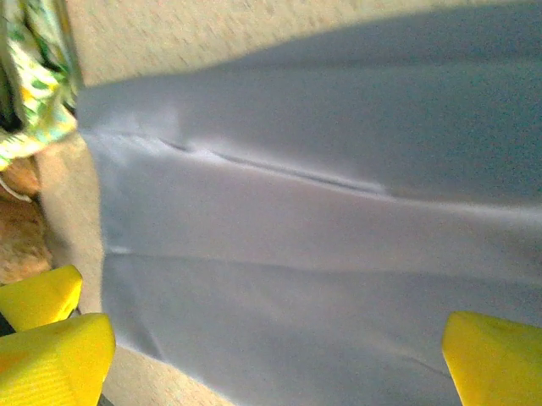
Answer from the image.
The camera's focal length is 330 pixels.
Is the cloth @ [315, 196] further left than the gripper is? nope
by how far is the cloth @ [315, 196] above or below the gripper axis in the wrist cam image Offset is 0.2 centimeters up.
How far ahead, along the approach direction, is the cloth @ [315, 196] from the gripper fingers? The cloth @ [315, 196]: 8.5 centimeters.
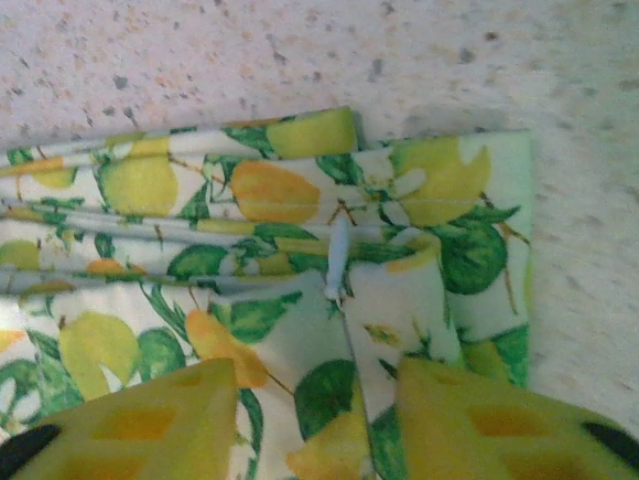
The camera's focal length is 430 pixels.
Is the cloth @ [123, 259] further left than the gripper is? yep
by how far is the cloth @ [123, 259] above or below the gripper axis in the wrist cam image Offset is 1.2 centimeters up.
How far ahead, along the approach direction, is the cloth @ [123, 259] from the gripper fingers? The cloth @ [123, 259]: 3.0 centimeters.
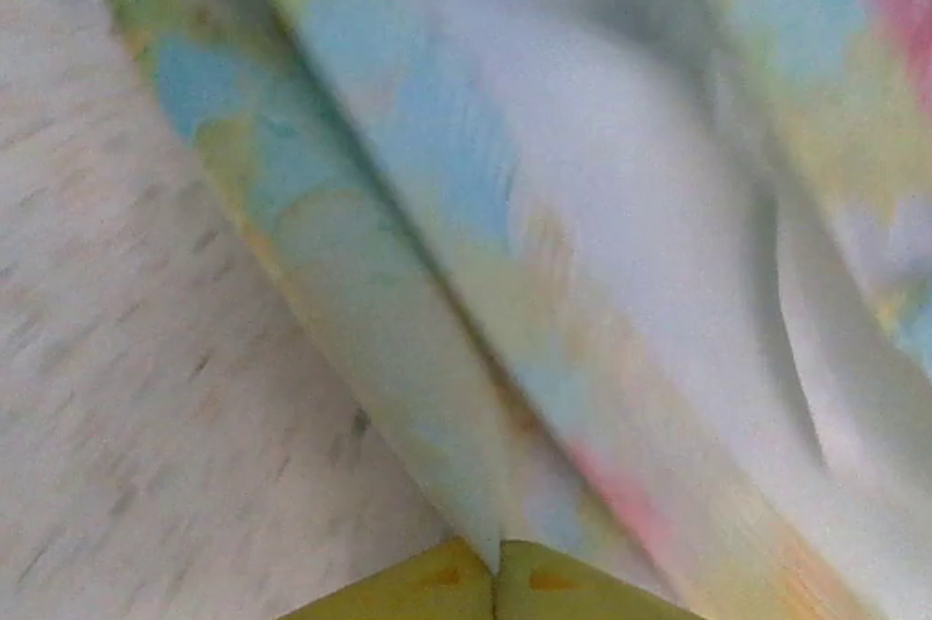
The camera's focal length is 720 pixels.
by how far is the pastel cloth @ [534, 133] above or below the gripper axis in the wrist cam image Offset is 4.3 centimeters up.
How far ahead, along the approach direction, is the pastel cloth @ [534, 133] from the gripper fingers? The pastel cloth @ [534, 133]: 6.7 centimeters.
